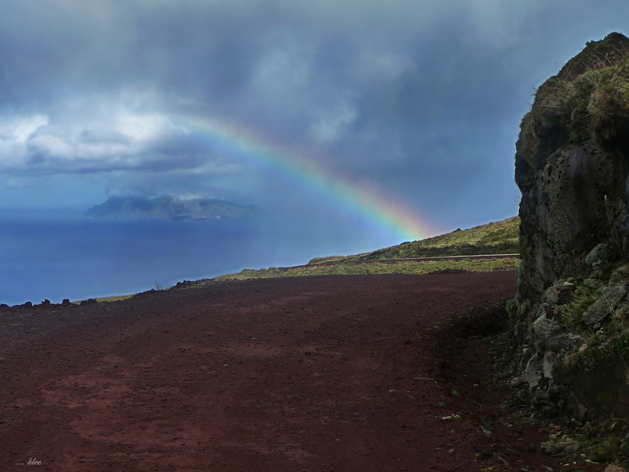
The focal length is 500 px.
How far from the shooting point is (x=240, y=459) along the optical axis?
271 inches

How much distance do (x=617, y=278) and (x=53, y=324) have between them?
14.8 metres

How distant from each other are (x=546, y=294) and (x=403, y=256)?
30.5m

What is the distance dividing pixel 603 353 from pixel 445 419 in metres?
2.51

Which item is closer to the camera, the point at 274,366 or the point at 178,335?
the point at 274,366

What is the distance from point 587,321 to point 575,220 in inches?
93.0

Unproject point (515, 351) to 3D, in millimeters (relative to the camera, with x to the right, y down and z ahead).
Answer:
(4491, 2579, 11141)

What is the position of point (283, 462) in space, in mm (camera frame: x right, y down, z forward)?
(-424, 3086, 6785)

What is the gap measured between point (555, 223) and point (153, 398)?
842cm

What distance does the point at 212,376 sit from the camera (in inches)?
407

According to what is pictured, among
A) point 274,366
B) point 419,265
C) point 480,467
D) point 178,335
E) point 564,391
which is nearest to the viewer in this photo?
point 480,467

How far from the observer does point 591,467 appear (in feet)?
20.1

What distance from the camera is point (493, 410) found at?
352 inches

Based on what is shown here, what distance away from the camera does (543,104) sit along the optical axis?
1073cm

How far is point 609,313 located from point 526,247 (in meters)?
4.39

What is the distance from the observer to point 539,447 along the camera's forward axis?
718cm

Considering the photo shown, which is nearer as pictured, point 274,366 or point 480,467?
point 480,467

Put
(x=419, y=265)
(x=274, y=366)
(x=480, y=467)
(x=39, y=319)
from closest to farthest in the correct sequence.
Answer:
(x=480, y=467), (x=274, y=366), (x=39, y=319), (x=419, y=265)

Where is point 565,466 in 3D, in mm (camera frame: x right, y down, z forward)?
(3237, 2969, 6438)

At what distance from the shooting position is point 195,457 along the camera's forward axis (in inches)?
271

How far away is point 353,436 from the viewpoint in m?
7.59

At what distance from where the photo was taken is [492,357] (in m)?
11.8

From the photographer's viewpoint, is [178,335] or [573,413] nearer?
[573,413]
